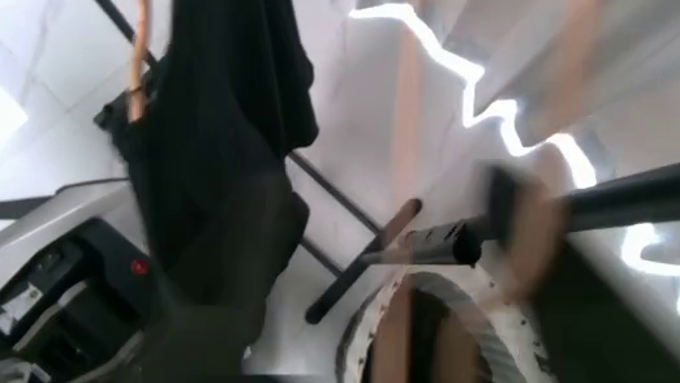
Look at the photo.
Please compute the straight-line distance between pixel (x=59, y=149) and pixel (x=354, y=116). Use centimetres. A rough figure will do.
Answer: 75 centimetres.
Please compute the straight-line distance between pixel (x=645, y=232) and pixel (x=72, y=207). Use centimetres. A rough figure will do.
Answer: 132 centimetres.
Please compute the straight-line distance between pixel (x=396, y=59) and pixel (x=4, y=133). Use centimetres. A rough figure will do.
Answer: 102 centimetres.
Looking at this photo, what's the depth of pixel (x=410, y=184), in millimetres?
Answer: 1087 millimetres.
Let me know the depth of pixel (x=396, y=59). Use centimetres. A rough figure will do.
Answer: 114 centimetres.
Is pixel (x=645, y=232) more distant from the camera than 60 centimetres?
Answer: Yes.
